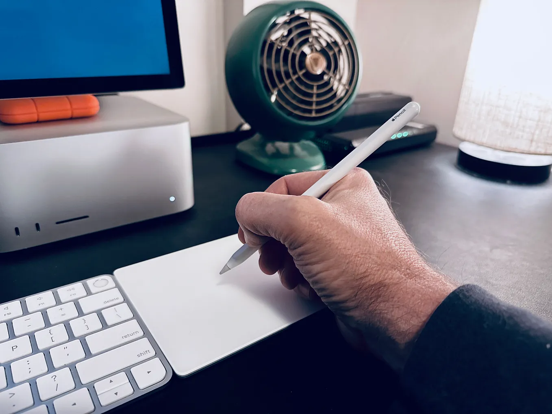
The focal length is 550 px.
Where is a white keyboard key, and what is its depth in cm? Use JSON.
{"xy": [115, 360], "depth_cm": 27.8}
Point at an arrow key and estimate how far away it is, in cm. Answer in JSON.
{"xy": [115, 394], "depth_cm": 26.3}
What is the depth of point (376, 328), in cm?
29.9
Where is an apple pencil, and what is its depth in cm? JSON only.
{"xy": [342, 166], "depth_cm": 34.8}
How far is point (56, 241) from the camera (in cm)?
38.6
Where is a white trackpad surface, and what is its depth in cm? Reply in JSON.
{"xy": [209, 302], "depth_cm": 32.3}
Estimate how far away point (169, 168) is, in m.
0.418
